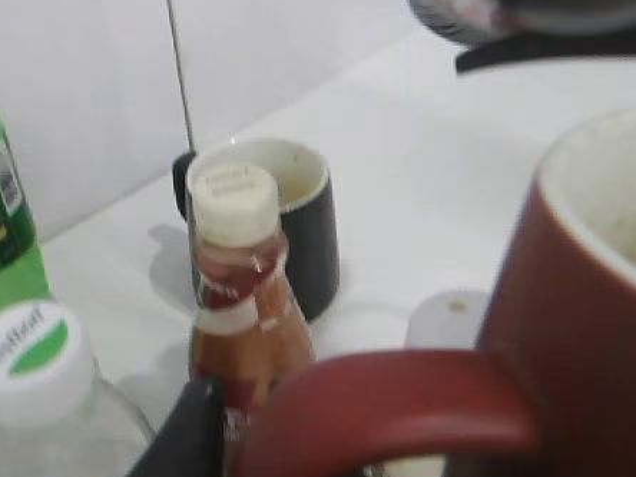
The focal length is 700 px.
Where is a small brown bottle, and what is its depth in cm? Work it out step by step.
Position in the image: (251, 337)
Endpoints: (194, 322), (296, 299)
Apparent size = √((296 − 194)² + (322 − 299)²) = 105 px
True size ≈ 4.4 cm
Depth = focal length × true size / apparent size = 700 × 4.4 / 105 = 29.3 cm
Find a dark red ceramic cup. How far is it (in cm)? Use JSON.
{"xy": [557, 420], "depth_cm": 7.1}
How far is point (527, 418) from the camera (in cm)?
7.1
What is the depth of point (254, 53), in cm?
59.9
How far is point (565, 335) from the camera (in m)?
0.069
